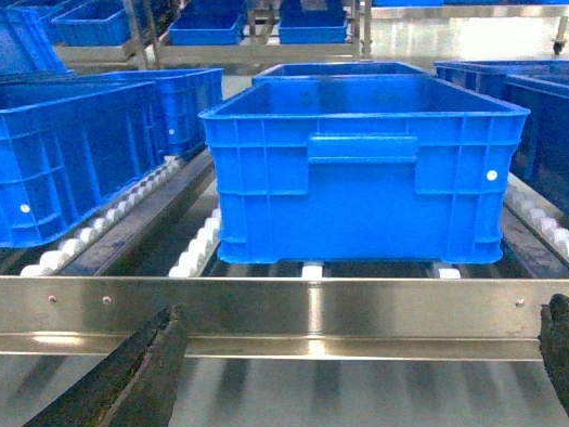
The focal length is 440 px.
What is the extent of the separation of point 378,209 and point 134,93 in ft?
1.777

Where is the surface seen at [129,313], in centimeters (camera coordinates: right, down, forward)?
(-15.8, 10.3, 45.3)

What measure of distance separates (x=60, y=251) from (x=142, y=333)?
52.3cm

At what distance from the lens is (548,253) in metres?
0.439

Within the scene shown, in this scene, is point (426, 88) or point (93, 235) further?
point (426, 88)

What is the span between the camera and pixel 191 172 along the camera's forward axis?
0.795m

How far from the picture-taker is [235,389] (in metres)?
0.757

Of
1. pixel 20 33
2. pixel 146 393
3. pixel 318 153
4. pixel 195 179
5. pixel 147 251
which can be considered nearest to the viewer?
pixel 146 393

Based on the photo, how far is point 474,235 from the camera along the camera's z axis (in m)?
0.441

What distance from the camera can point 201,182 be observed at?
2.628 feet

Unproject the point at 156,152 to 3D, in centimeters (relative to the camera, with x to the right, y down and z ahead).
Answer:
(-24.8, -11.9, 87.7)

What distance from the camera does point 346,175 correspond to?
0.429m

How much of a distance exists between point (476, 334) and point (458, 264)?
0.080 m

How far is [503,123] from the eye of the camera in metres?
0.396

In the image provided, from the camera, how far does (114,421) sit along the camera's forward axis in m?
0.071

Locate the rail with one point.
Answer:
[309,307]

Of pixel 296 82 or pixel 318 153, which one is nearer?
pixel 318 153

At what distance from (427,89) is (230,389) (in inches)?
25.34
